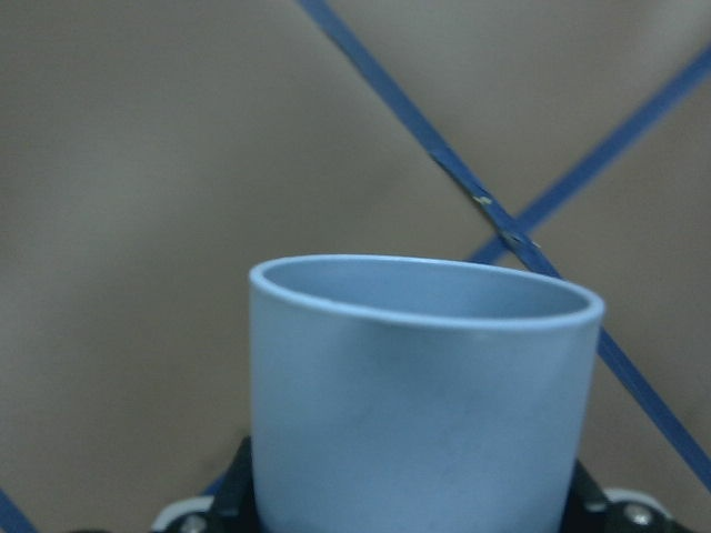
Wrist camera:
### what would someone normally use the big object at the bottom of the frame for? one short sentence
It's normally used for holding a drink.

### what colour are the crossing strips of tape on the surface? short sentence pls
The strips are blue.

### What's the camera's distance to the cup at x=423, y=389, in mm?
100 millimetres

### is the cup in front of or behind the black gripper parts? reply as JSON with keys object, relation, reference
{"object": "cup", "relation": "in front of", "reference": "black gripper parts"}

